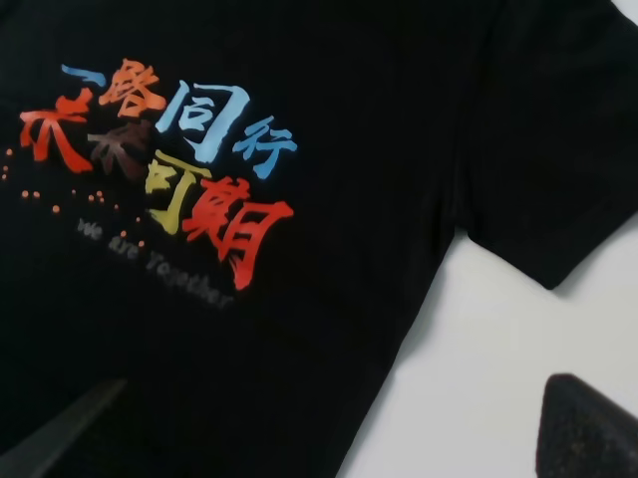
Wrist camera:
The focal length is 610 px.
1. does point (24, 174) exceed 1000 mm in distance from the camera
No.
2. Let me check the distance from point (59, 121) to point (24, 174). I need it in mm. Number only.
46
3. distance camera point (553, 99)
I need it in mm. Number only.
402
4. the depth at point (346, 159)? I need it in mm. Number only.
413
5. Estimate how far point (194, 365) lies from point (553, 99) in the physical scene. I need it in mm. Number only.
290
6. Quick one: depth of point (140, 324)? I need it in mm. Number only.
400
